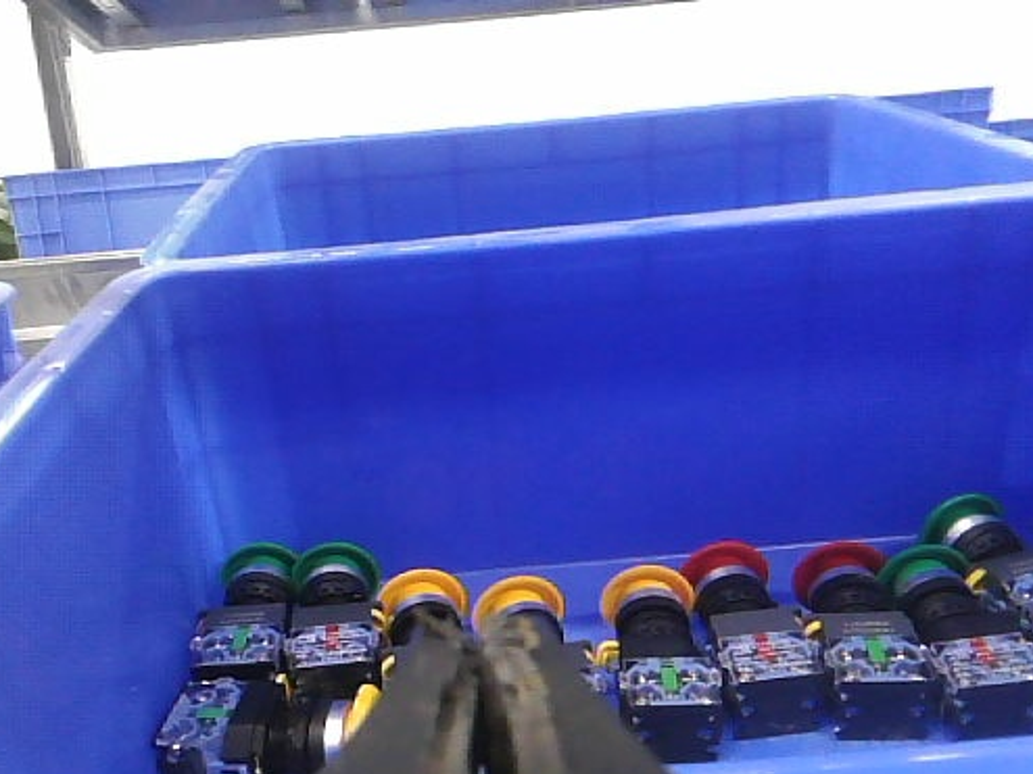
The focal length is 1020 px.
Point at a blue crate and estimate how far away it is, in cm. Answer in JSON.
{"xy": [337, 192], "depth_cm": 72.2}
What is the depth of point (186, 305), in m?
0.42
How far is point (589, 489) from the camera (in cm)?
46.5
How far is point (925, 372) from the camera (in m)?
0.45
